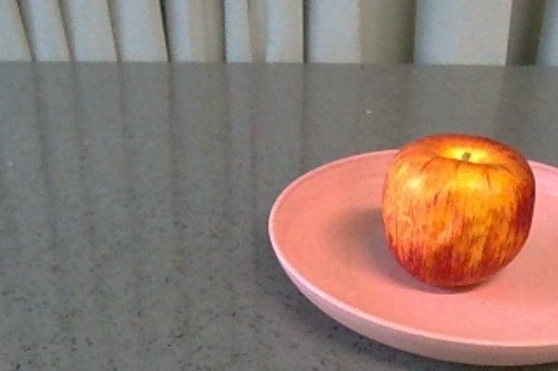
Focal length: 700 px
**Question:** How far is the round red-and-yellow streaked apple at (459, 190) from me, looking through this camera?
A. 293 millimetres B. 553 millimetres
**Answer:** A.

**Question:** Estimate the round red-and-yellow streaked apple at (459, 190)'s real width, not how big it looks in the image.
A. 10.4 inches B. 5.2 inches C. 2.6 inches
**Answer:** C.

